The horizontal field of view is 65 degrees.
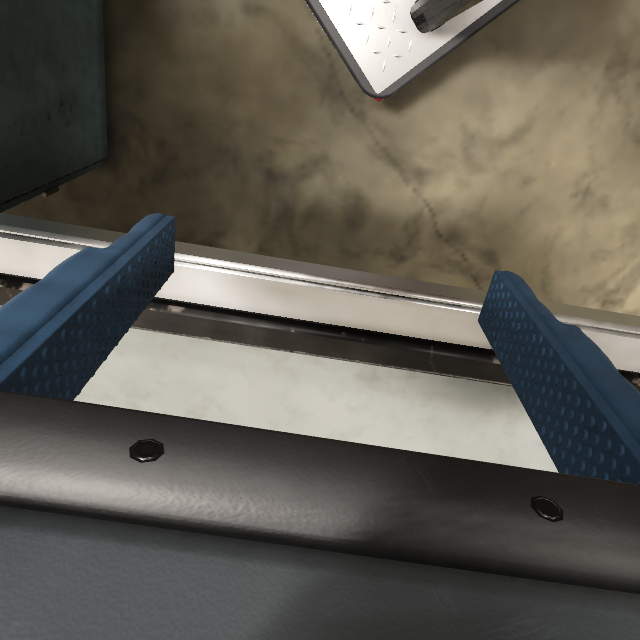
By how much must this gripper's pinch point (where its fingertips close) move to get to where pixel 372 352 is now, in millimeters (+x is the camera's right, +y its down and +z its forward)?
(23, 38, 66)

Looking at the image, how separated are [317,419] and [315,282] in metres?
0.147

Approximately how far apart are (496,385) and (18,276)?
30.5 centimetres

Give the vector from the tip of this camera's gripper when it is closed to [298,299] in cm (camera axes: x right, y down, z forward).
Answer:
(-1.6, 0.9, 5.9)

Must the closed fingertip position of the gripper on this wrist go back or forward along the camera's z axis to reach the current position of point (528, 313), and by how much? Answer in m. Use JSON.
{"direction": "back", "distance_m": 0.038}

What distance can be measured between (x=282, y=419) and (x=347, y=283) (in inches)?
6.02

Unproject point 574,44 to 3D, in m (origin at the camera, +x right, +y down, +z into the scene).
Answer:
(0.541, -0.586, 1.073)

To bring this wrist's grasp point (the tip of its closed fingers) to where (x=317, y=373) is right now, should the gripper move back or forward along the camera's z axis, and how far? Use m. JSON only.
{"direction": "forward", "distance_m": 0.149}

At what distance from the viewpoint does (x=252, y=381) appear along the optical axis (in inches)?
14.20

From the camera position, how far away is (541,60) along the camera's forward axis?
42.85 inches

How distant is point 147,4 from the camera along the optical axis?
1.063 meters

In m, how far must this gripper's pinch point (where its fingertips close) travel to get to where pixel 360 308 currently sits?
0.064

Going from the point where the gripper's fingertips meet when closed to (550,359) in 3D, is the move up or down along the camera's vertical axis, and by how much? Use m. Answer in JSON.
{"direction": "down", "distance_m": 0.032}

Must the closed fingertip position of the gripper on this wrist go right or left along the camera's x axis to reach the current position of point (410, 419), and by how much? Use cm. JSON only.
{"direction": "right", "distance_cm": 6.2}

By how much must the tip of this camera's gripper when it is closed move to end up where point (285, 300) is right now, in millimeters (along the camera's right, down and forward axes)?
(-23, 10, 59)

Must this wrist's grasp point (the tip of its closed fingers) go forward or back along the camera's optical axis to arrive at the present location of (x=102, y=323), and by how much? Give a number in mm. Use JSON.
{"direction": "back", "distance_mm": 66}

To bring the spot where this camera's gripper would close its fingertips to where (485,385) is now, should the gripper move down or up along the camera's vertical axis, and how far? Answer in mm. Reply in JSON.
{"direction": "down", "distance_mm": 67}

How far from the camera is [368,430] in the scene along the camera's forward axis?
0.378 m

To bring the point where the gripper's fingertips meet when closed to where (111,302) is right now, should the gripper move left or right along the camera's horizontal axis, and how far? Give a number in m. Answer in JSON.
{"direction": "left", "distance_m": 0.064}

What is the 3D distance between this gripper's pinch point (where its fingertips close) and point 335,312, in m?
0.064
